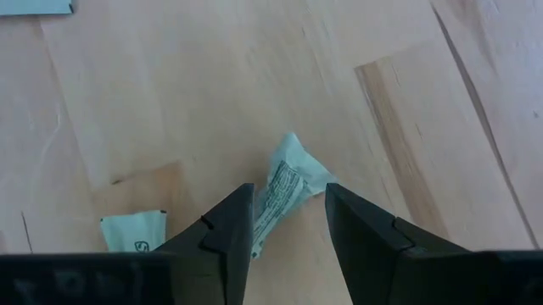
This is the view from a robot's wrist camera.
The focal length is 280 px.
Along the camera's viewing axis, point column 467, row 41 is 0.122 m out.
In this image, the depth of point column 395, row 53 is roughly 0.123 m.
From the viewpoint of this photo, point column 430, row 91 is 0.121 m away.
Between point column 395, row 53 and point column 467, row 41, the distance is 0.032 m.
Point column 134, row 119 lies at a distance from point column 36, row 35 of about 0.064 m.
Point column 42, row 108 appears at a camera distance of 0.128 m.
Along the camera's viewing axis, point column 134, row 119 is 0.125 m out.
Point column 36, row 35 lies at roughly 0.130 m from the camera.
